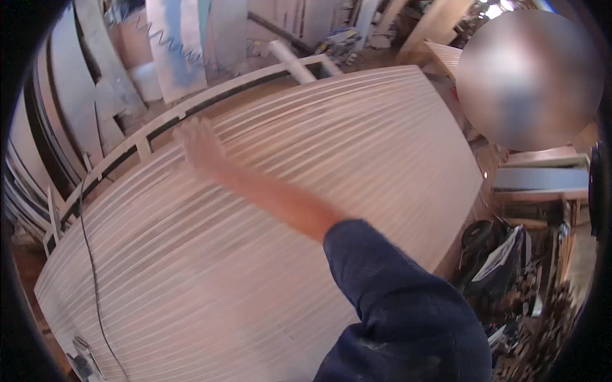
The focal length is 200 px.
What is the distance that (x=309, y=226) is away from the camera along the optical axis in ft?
1.45

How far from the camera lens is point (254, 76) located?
54.9cm

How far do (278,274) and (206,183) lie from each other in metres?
0.25

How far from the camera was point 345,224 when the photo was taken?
27.8cm

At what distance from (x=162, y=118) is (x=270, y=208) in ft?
1.40

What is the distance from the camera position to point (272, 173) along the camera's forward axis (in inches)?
17.33

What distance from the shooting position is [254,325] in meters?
0.36

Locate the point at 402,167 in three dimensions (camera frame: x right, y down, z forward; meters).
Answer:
(0.292, -0.076, 0.544)

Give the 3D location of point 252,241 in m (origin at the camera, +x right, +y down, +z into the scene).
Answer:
(-0.115, 0.107, 0.404)

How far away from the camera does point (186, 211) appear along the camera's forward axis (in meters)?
0.36

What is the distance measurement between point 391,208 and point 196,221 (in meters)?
0.49

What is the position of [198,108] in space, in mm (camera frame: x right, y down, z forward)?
(-332, -256, 497)

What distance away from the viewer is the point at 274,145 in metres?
0.45

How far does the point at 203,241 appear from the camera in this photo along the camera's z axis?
371 millimetres

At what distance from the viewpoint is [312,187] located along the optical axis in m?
0.46

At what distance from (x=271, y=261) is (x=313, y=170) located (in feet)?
0.77

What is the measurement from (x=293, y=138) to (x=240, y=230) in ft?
0.82
